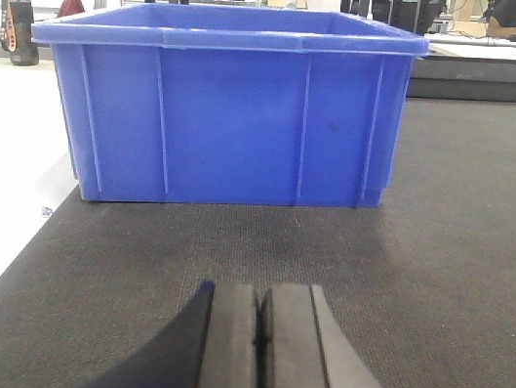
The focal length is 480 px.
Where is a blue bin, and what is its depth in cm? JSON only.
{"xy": [226, 108], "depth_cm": 45.3}
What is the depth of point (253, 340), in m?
0.091
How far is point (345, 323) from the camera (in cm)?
33.6
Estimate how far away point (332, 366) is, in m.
0.090
